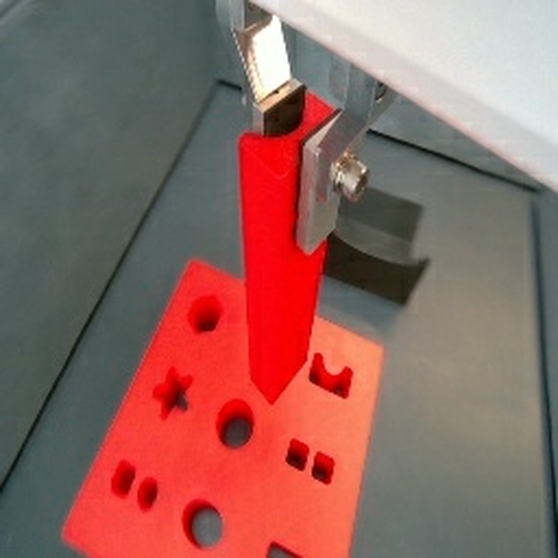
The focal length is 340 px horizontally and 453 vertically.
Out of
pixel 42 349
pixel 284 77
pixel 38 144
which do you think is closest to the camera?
pixel 284 77

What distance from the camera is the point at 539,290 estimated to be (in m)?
0.450

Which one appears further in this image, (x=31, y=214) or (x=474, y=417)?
(x=474, y=417)

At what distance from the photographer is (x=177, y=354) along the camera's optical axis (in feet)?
1.139

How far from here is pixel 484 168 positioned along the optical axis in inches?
21.06

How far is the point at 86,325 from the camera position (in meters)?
0.409

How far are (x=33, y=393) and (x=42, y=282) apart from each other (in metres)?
0.088

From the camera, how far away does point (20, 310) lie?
0.331m

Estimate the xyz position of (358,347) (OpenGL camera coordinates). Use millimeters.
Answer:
(90, -52, -358)

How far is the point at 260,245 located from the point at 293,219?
17 millimetres

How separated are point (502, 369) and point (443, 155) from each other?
274mm

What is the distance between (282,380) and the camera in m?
0.220

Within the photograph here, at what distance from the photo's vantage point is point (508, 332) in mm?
425

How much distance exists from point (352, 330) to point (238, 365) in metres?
0.153

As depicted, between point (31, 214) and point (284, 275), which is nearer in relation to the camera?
point (284, 275)

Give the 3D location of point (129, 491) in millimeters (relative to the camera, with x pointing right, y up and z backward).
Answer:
(-133, -147, -316)

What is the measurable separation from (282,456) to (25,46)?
35.1 centimetres

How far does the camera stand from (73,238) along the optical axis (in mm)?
372

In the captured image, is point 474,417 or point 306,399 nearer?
point 306,399

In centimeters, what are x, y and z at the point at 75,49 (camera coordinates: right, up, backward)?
(-19.5, 17.2, -33.4)

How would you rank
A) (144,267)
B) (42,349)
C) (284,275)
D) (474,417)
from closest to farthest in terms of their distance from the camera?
(284,275) → (42,349) → (474,417) → (144,267)

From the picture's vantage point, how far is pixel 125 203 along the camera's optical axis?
17.29 inches

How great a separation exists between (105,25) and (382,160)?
0.401m
